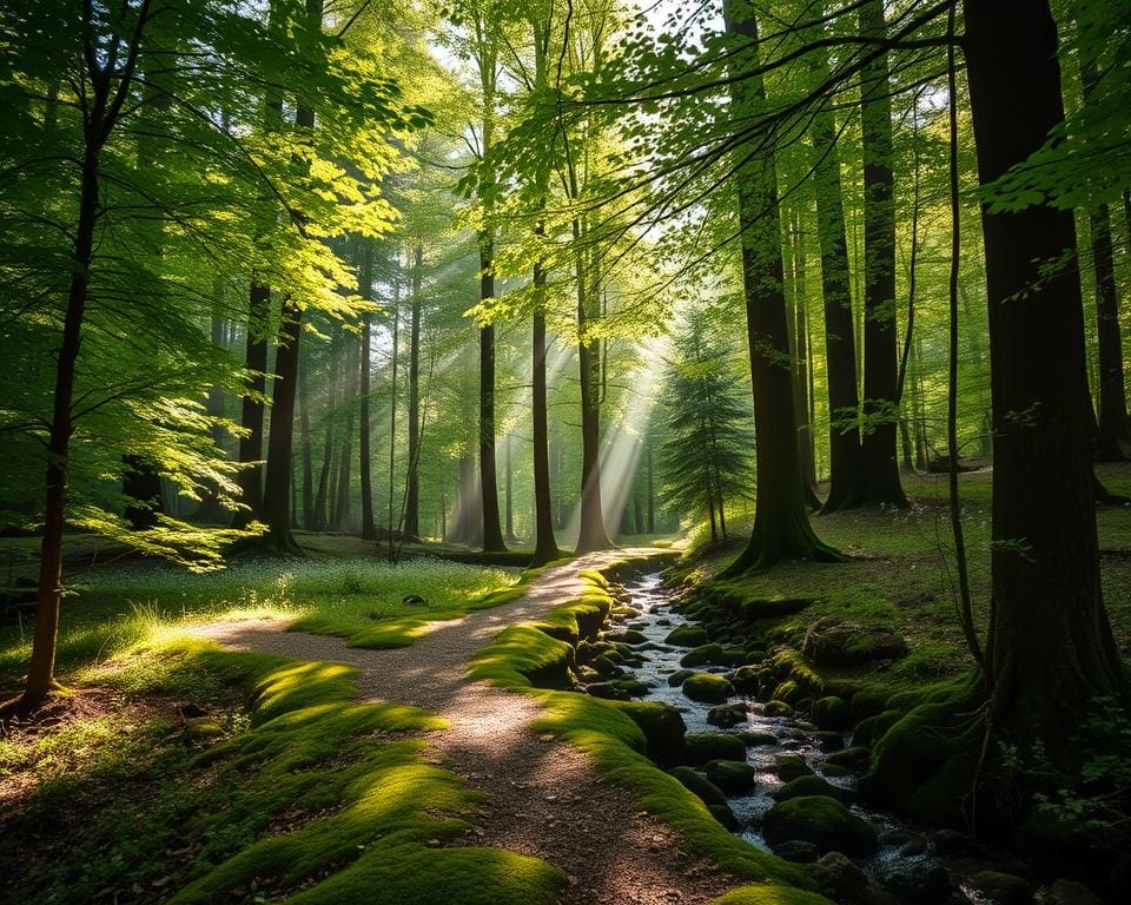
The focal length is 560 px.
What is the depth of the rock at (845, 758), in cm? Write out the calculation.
Edges: (825, 760), (869, 760)
Physical span ≈ 36.8 cm
Apparent span = 869 - 825 = 44 px
Distance = focal length * physical span / apparent span = 560 * 36.8 / 44 = 468.4 cm
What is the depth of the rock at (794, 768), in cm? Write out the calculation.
Edges: (775, 769), (812, 769)
Physical span ≈ 30.1 cm
Apparent span = 812 - 775 = 37 px
Distance = focal length * physical span / apparent span = 560 * 30.1 / 37 = 455.6 cm
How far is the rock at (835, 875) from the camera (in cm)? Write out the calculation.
Edges: (813, 862), (861, 904)
Physical span ≈ 35.2 cm
Apparent span = sqrt((861 - 813)^2 + (904 - 862)^2) = 64 px
Distance = focal length * physical span / apparent span = 560 * 35.2 / 64 = 308.0 cm
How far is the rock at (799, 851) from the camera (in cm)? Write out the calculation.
Edges: (774, 847), (819, 855)
Physical span ≈ 28.5 cm
Apparent span = sqrt((819 - 774)^2 + (855 - 847)^2) = 46 px
Distance = focal length * physical span / apparent span = 560 * 28.5 / 46 = 347.0 cm
